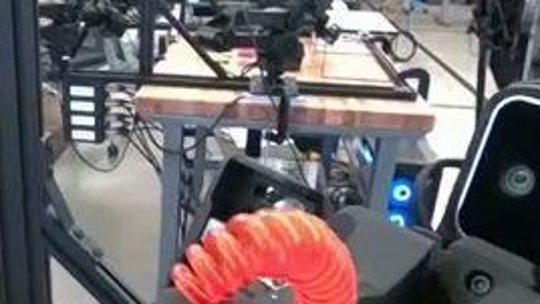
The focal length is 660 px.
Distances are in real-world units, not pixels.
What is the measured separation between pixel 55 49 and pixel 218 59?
0.488m

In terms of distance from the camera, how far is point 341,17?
93.71 inches

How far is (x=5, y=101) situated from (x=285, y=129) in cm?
130.4

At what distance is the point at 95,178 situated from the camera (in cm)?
315.3

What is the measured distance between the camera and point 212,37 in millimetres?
1963

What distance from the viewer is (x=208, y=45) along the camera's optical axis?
78.60 inches

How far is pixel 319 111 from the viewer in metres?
1.723

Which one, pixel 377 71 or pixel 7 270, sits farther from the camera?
pixel 377 71

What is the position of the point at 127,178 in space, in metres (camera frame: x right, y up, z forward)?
(-0.708, -0.127, 3.182)

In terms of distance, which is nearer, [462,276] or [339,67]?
[462,276]

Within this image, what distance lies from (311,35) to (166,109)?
0.678 m

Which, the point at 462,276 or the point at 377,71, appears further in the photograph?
the point at 377,71

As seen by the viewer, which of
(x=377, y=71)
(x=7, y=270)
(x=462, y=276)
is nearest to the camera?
(x=462, y=276)

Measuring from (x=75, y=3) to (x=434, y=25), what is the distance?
4.115 m

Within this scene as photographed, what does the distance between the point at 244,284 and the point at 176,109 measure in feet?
5.563

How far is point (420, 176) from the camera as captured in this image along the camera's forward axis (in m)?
2.371

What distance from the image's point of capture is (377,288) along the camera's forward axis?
157 mm

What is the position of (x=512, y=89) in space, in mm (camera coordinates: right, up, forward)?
(62, 16, 188)

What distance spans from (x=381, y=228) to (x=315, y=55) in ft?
6.268

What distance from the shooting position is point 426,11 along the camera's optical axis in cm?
558.6

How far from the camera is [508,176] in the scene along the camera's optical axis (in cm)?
18.8

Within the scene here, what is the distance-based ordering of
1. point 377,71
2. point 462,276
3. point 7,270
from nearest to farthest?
point 462,276
point 7,270
point 377,71

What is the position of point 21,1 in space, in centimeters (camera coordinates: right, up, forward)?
(-16.7, 10.2, 42.6)
